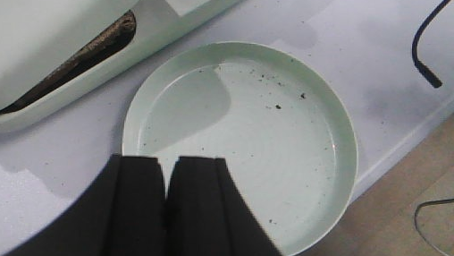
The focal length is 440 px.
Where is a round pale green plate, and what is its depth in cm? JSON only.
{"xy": [242, 103], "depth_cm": 38.3}
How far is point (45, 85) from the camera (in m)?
0.327
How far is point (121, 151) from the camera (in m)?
0.371
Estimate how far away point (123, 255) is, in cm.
7.3
